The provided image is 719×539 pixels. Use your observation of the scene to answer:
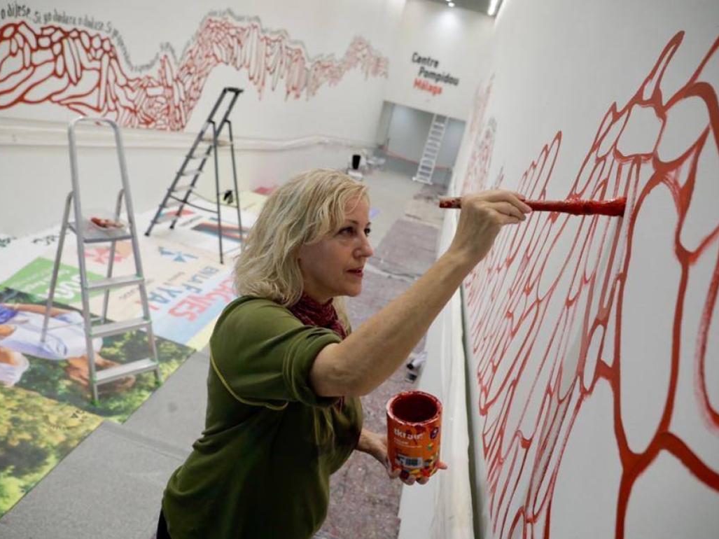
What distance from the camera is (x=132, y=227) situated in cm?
298

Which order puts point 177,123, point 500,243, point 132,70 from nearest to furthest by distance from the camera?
point 500,243, point 132,70, point 177,123

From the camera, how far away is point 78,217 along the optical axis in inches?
107

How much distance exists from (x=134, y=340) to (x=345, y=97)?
9.28m

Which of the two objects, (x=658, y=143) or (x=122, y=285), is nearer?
(x=658, y=143)

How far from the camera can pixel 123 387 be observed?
2.91 metres

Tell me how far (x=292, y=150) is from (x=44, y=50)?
5.51 metres

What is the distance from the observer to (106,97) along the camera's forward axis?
455cm

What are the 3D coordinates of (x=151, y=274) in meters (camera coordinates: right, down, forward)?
(-1.87, 0.04, 4.42)

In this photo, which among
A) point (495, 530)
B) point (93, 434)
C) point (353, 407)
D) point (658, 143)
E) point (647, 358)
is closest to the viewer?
point (647, 358)

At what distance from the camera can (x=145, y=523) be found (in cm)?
216

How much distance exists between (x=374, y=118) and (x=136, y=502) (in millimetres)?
13798

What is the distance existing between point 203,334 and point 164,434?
111cm

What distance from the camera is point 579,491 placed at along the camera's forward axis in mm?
762

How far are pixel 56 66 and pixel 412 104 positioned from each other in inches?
444

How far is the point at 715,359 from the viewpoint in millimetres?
517

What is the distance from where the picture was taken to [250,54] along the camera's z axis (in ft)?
21.9

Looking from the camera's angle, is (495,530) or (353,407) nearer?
(495,530)

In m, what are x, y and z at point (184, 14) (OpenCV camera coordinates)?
(-1.82, -2.65, 5.12)

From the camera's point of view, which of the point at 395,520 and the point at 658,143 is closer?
the point at 658,143

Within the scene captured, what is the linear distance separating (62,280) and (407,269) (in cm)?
393

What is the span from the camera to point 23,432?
7.82ft

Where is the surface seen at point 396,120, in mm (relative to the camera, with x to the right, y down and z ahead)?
(1202, -4872, 16183)
